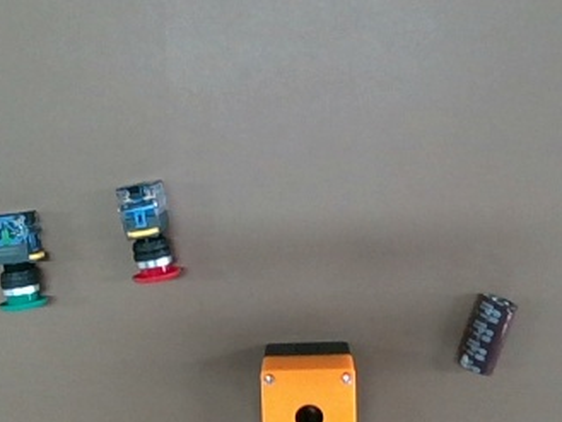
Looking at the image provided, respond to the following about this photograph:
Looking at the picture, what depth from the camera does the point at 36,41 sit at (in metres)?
0.53

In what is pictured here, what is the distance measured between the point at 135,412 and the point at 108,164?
216 mm

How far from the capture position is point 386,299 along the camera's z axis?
550 mm

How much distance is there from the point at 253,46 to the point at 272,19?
0.03 meters

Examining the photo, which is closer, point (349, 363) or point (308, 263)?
point (349, 363)

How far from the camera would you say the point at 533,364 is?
1.820 feet

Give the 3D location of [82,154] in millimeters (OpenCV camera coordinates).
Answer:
(-160, -45, 540)

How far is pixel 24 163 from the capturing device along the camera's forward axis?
0.54m

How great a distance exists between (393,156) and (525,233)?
0.414 feet

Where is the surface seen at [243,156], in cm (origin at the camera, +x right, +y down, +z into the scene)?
(-3.0, -4.4, 53.6)

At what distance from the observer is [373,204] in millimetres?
538

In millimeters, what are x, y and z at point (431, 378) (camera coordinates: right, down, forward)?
(129, 144, 559)

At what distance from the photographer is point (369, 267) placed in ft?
1.79

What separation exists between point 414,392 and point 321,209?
17.8 centimetres

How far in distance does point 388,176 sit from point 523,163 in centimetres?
10.9

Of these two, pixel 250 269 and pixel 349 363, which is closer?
pixel 349 363

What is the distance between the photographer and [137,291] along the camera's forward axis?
1.823ft

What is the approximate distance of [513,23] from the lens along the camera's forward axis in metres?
0.51

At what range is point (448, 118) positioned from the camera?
0.53 meters

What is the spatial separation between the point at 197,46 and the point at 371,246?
0.21 metres
